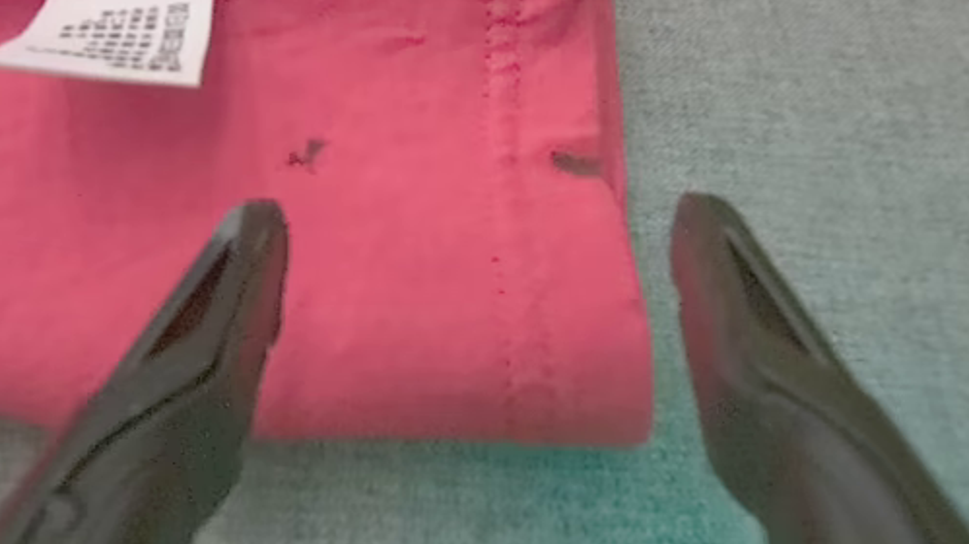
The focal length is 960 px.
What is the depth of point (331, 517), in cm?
12.0
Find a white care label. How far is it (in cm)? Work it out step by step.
Pixel: (111, 34)
Opposite edges: (22, 34), (210, 34)
Size in the image = 210 - 22 = 188 px
True size: about 2.8 cm
Depth = focal length * true size / size in the image = 960 * 2.8 / 188 = 14.3 cm
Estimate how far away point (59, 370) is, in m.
0.120
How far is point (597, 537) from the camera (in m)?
0.120
